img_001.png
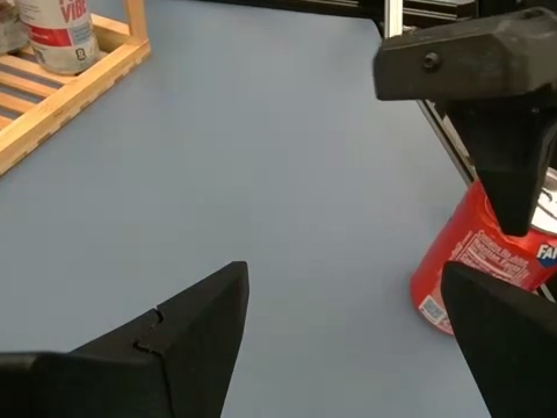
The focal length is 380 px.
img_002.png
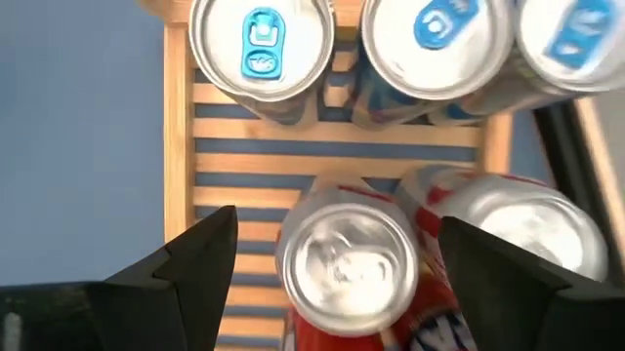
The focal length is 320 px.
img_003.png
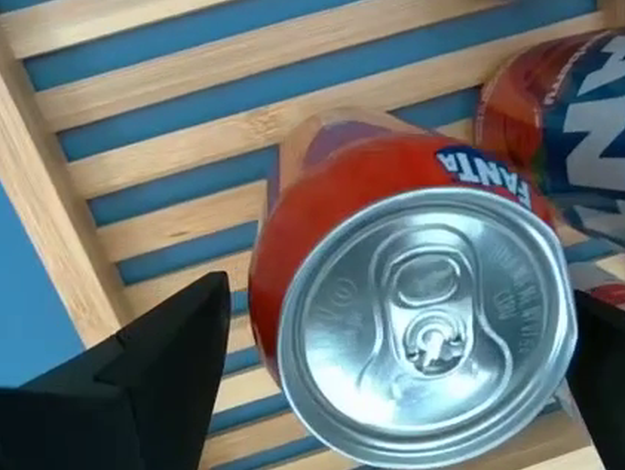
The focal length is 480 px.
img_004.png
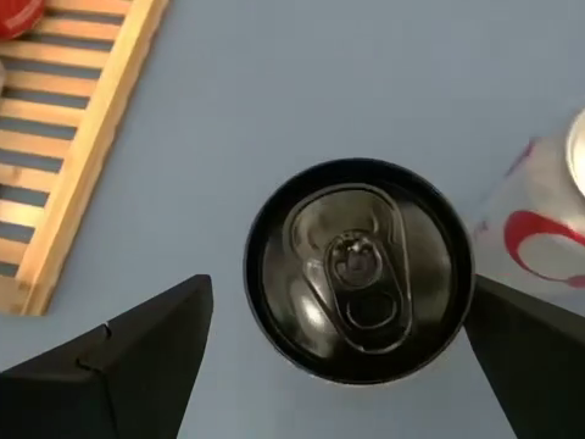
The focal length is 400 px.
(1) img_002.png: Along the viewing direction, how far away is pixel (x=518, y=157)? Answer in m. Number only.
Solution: 0.236
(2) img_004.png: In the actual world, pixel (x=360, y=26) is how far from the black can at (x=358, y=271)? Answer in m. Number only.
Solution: 0.282
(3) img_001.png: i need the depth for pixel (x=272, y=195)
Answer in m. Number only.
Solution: 0.326
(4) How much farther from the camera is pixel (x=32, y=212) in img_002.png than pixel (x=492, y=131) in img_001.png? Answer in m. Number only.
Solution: 0.083
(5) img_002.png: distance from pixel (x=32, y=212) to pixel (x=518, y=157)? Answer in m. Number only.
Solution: 0.374
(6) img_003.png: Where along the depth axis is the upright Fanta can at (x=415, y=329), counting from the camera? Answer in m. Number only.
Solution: 0.082
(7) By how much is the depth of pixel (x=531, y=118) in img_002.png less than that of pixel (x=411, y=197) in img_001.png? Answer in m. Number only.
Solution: 0.112
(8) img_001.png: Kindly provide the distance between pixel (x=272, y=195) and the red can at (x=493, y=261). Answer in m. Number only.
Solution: 0.183
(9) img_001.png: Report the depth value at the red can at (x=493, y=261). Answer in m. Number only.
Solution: 0.198
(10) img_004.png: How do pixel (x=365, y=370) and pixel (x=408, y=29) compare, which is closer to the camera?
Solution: pixel (x=365, y=370)
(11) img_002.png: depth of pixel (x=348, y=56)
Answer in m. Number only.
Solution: 0.229
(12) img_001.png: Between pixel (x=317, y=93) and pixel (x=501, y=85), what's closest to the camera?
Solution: pixel (x=501, y=85)
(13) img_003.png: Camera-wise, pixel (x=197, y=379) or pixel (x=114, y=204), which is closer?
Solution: pixel (x=197, y=379)
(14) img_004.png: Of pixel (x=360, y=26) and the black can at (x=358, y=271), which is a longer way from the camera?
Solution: pixel (x=360, y=26)
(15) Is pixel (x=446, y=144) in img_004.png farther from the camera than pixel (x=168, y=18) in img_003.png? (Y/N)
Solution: Y.
